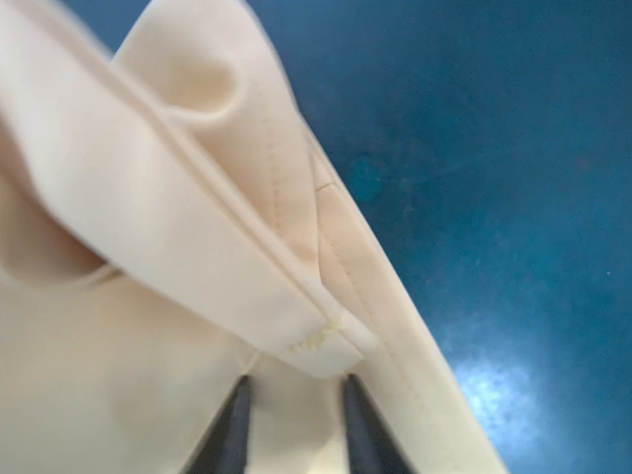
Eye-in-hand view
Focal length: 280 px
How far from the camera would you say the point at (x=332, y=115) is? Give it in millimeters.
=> Estimated at 107 mm.
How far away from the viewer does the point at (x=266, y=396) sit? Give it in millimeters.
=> Estimated at 97 mm.
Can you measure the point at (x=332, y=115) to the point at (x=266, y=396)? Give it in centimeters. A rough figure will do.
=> Roughly 10 cm.
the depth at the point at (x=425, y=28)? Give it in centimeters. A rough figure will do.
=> Looks like 10 cm.
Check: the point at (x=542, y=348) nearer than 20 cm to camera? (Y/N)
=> Y
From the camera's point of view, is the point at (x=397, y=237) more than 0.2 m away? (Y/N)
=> N
